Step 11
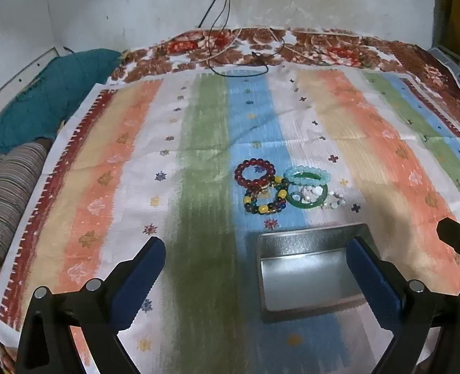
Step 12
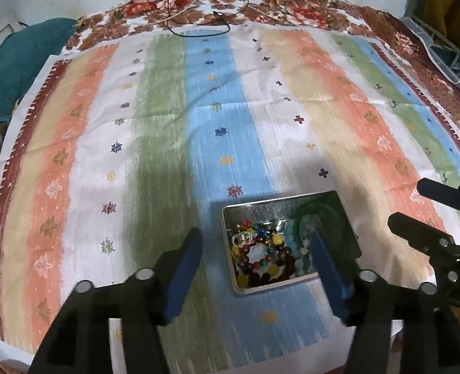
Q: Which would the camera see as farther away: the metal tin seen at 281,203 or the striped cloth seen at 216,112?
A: The striped cloth
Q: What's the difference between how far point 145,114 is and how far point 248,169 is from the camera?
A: 0.052 meters
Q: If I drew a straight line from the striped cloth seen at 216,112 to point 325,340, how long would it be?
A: 0.394 meters
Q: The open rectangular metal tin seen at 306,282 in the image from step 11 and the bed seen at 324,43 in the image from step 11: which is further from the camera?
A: The bed
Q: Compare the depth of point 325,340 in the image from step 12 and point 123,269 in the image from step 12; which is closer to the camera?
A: Point 325,340 in the image from step 12
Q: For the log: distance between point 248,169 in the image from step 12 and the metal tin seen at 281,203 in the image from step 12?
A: 0.102 meters
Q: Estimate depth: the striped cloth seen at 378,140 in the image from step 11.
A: 0.417 meters
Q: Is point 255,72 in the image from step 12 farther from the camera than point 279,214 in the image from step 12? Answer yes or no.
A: Yes
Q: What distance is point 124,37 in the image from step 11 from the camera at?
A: 0.805 meters
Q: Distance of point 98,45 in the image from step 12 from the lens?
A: 0.542 meters
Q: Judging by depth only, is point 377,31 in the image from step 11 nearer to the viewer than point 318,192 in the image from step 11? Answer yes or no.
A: No
